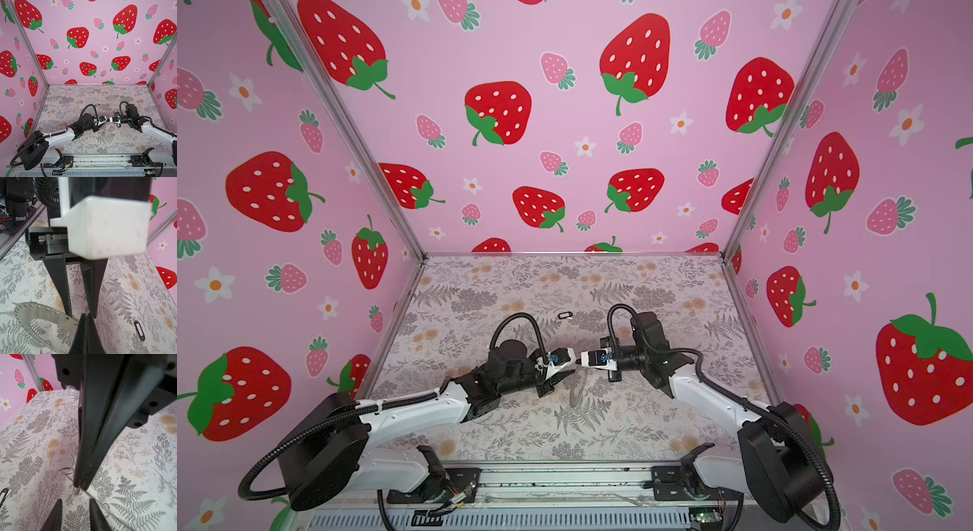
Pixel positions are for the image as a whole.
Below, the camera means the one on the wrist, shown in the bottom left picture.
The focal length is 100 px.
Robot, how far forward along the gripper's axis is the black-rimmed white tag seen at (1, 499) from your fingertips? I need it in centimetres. Around 11.9 cm forward.
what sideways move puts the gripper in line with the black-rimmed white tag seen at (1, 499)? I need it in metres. My estimate is 0.198 m to the left.
